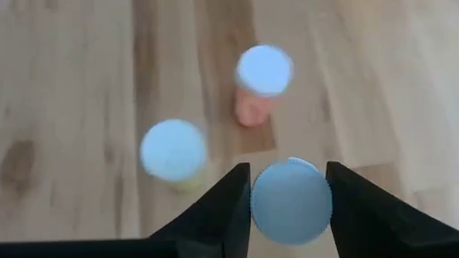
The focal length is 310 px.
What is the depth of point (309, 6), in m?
0.240
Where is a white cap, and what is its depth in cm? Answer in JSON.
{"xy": [292, 201], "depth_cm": 9.4}
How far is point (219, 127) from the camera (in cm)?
19.8
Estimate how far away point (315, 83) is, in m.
0.219
